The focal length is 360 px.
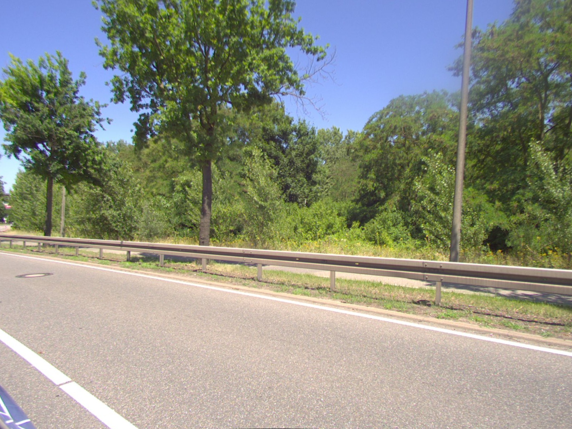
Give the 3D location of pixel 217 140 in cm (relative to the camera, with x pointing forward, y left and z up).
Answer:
(1022, 197, 207)

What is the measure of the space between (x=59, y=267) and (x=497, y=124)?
58.2 ft

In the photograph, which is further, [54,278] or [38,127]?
[38,127]

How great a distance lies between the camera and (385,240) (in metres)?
15.5

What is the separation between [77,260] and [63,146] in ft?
28.4

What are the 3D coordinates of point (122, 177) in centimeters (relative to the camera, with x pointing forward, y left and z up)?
(2474, 1149, 254)

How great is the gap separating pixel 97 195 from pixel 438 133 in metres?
21.9

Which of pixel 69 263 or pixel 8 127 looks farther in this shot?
pixel 8 127

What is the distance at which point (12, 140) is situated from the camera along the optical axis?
16108 mm

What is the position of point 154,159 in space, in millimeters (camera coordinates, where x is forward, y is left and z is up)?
(34318, 12818, 5213)

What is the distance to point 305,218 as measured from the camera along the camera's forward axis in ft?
69.9

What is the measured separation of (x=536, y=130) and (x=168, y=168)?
1158 inches

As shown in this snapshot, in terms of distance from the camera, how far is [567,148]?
15.7 m

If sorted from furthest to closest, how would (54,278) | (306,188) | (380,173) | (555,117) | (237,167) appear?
1. (306,188)
2. (237,167)
3. (380,173)
4. (555,117)
5. (54,278)

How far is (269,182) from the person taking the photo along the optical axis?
723 inches

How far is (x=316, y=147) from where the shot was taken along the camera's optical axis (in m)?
30.5

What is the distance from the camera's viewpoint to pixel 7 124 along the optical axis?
16.6m

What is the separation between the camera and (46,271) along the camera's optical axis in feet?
33.8

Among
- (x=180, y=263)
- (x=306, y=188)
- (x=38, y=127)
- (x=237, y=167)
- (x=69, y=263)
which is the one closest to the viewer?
(x=180, y=263)

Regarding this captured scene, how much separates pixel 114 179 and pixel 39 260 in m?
12.1

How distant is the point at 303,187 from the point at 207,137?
19704 mm

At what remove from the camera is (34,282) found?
335 inches

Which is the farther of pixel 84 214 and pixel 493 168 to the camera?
pixel 84 214
